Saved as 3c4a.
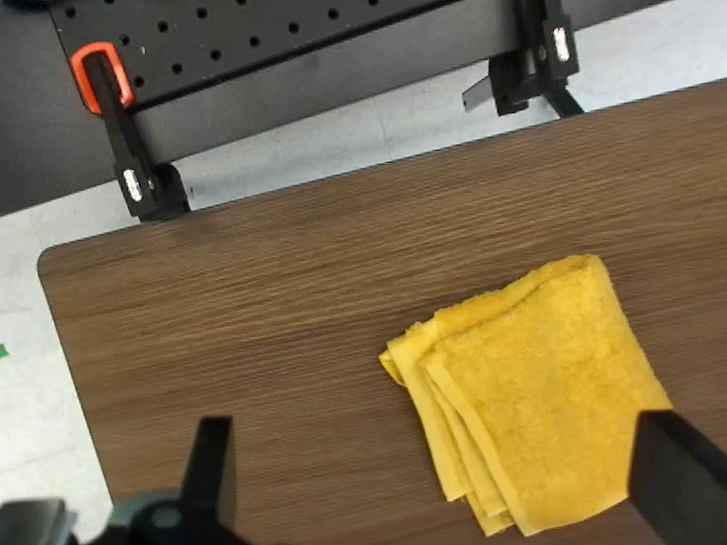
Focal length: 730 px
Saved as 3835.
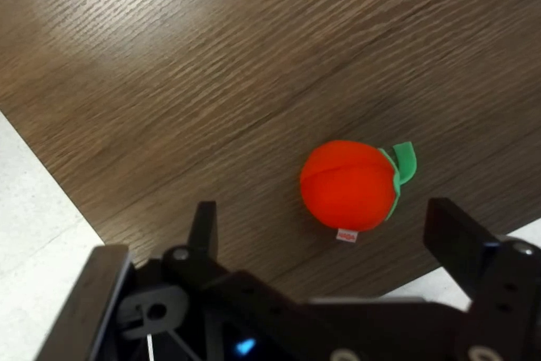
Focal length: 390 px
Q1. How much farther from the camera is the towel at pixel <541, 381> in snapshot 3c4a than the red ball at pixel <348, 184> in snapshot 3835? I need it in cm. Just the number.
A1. 34.7

